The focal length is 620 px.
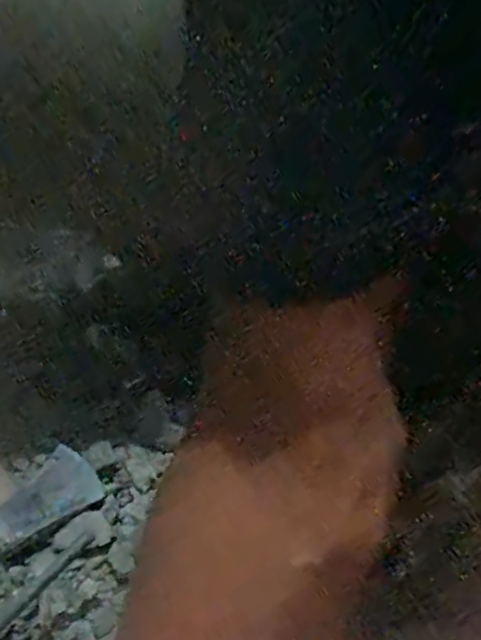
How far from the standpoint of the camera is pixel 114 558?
0.460 metres

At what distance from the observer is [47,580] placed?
43.5 cm

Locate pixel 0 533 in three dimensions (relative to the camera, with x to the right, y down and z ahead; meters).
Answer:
(-0.181, 0.160, 0.423)

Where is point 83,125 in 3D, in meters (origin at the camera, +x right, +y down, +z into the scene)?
(-0.172, -0.202, 0.674)

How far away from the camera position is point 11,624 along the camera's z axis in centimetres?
41.2

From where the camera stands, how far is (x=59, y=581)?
1.433 ft

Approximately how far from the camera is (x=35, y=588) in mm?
430

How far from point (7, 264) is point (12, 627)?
40.4 centimetres

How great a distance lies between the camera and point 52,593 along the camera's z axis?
1.412 feet

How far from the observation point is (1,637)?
15.94 inches

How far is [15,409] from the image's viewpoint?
510 millimetres

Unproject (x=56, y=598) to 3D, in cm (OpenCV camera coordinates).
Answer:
(-14.1, 21.2, 42.9)

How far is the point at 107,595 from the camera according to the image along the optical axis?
0.442 m
